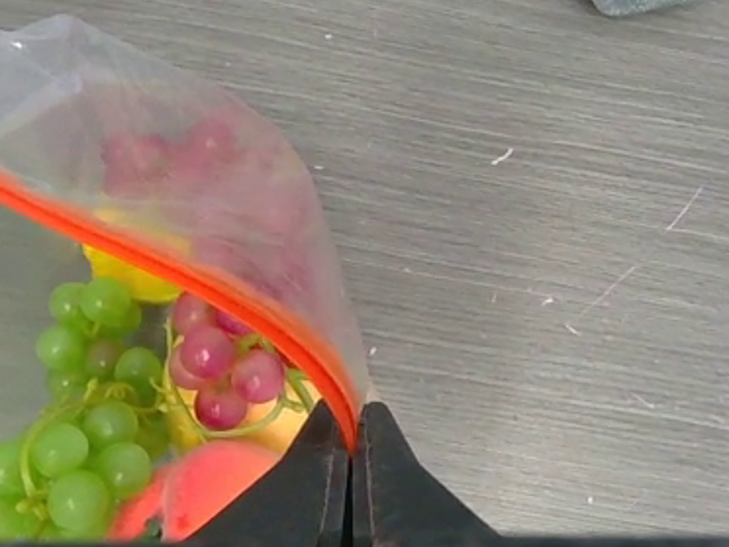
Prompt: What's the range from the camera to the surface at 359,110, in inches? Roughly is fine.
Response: Looks like 15 inches.

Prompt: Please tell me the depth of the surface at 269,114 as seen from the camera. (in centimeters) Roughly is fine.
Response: The surface at 269,114 sits about 37 centimeters away.

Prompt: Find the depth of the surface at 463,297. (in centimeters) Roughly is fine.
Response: Estimated at 37 centimeters.

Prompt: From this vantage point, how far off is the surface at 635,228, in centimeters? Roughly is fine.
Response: Estimated at 37 centimeters.

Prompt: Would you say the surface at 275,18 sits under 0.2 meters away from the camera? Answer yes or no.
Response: No.

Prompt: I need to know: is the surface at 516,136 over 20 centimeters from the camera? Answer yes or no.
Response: Yes.

